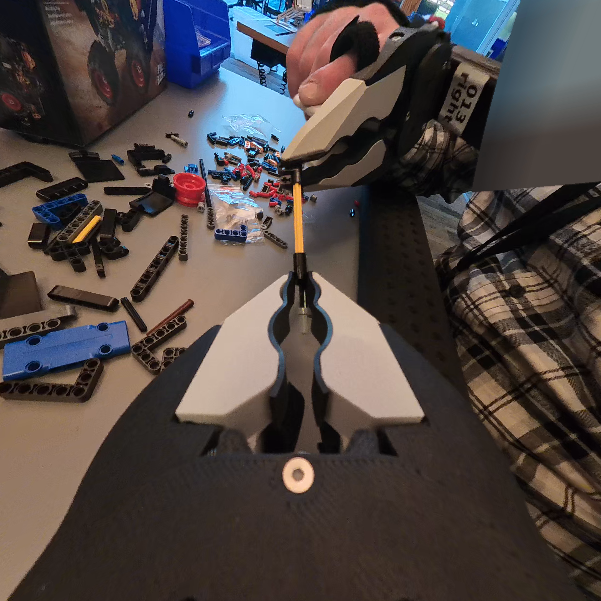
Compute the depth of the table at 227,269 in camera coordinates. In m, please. 0.231 meters.
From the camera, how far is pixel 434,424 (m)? 0.062 meters.
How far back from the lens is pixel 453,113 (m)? 0.205 meters.
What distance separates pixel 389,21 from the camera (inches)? 7.1 inches.
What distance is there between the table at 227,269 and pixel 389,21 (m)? 0.221 meters.
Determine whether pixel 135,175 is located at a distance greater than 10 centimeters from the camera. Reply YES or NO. YES.
